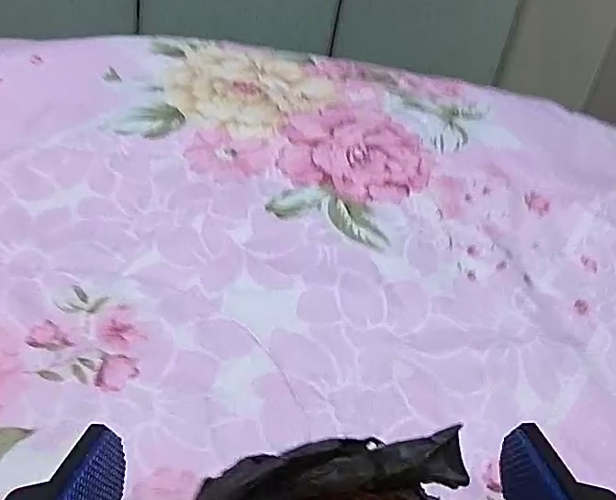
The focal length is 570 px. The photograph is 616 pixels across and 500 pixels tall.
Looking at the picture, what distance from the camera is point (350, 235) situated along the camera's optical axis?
243 mm

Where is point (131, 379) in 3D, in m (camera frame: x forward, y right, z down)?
(0.174, -0.057, 0.041)

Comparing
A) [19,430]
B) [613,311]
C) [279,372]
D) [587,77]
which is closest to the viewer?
[19,430]

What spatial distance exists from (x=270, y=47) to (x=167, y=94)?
2.547ft

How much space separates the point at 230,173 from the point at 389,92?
0.441 ft

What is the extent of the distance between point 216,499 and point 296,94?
0.25 metres

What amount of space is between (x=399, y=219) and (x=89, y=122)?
0.530 feet

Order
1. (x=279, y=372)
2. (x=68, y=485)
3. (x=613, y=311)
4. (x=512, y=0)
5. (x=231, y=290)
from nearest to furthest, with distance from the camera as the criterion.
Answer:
(x=68, y=485) < (x=279, y=372) < (x=231, y=290) < (x=613, y=311) < (x=512, y=0)

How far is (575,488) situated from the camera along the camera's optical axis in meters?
0.08

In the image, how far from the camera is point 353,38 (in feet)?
3.39

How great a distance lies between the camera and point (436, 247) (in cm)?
24.8

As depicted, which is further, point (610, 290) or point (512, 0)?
point (512, 0)

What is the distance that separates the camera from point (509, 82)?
3.650 feet

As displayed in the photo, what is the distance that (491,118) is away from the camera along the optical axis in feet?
1.14

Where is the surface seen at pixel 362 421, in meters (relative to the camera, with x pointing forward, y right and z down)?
(0.177, 0.018, 0.055)

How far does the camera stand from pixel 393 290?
22.3cm

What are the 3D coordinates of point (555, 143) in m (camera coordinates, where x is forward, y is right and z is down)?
(0.345, 0.163, -0.072)

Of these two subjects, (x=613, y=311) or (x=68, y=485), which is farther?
(x=613, y=311)

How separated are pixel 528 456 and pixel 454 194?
0.20m

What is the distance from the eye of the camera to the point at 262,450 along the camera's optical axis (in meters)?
0.16

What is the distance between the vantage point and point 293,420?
0.569ft

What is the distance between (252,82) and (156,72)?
57 millimetres

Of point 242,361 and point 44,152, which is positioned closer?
point 242,361
